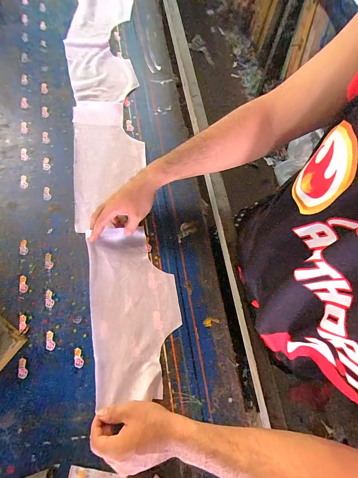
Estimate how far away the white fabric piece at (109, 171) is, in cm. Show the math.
Opposite edges: (84, 101), (85, 232)
Real span: about 30.5 cm
Apparent span = sqrt((85 - 84)^2 + (232 - 101)^2) = 131 px
Focal length: about 230 px
Distance from the camera = focal length * real span / apparent span = 230 * 30.5 / 131 = 53.5 cm
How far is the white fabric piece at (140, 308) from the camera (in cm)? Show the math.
Opposite edges: (121, 228), (132, 401)
Real span: about 33.4 cm
Apparent span = sqrt((132 - 121)^2 + (401 - 228)^2) = 173 px
Distance from the camera = focal length * real span / apparent span = 230 * 33.4 / 173 = 44.4 cm
